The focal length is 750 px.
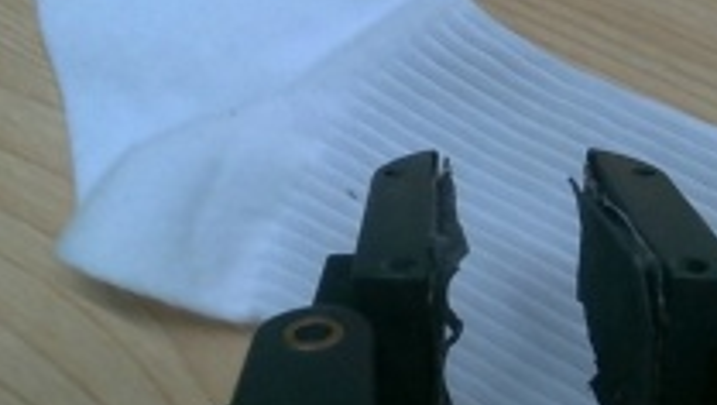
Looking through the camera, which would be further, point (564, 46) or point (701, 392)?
point (564, 46)

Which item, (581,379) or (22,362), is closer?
(581,379)

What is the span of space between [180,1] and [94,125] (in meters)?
0.033

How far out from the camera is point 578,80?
0.142m

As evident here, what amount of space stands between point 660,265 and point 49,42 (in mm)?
145

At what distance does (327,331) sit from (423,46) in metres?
0.090

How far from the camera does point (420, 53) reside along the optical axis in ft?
0.494

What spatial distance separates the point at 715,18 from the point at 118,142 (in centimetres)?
12.5

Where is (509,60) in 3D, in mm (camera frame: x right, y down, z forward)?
(31, -29, 148)

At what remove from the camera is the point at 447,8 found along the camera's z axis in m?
0.153

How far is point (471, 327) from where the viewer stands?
0.421 ft

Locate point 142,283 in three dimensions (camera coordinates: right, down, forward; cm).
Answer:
(-3.8, 1.4, 13.8)

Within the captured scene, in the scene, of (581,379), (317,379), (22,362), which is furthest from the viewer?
(22,362)

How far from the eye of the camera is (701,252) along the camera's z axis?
0.236 ft

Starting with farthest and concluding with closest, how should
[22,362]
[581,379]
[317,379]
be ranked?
1. [22,362]
2. [581,379]
3. [317,379]

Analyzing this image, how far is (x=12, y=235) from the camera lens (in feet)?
0.508

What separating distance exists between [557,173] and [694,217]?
5.9 centimetres

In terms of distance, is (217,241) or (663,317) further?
(217,241)

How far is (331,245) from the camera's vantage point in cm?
12.9

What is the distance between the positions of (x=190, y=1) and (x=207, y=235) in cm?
6.3

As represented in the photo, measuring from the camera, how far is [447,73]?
0.487 ft

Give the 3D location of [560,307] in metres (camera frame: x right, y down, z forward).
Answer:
(0.036, 0.018, 0.127)

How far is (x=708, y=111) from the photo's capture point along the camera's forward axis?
138mm
